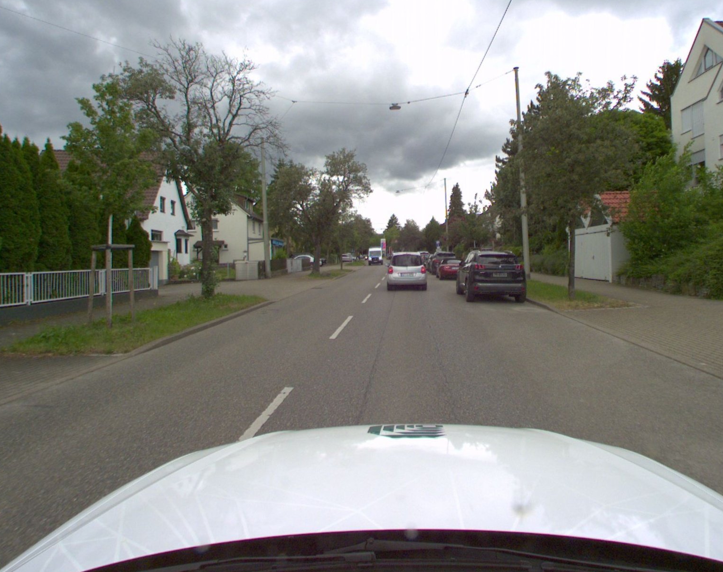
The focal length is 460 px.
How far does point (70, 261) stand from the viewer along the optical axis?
43.6 ft

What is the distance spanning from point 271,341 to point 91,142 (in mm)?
5410

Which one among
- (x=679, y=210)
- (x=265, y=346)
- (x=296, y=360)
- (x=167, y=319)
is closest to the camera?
(x=296, y=360)

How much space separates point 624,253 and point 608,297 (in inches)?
228

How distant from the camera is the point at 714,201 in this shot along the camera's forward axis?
1582 cm

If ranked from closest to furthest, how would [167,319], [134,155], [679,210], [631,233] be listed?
[134,155] → [167,319] → [679,210] → [631,233]

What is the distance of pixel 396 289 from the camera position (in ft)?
63.6

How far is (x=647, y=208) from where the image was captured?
15.8 m

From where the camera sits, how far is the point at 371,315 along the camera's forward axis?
11.4m

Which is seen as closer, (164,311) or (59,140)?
(59,140)

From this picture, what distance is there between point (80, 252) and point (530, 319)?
1251cm

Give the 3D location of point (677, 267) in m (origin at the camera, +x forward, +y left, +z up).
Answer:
(13.80, -10.06, 0.56)

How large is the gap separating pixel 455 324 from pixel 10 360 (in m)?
7.72

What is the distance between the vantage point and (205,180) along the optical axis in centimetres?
1495

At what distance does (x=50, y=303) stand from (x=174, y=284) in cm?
1769

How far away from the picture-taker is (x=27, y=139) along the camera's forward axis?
1275 cm

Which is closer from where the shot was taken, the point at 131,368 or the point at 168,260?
the point at 131,368

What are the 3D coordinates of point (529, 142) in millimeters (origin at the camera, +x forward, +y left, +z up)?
(13396, -5176, 4323)

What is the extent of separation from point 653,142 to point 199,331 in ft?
73.2

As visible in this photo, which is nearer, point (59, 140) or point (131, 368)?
point (131, 368)

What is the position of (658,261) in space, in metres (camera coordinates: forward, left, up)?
(15.15, -10.37, 0.84)

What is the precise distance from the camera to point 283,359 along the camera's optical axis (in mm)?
7164

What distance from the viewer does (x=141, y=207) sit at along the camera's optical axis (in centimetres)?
975
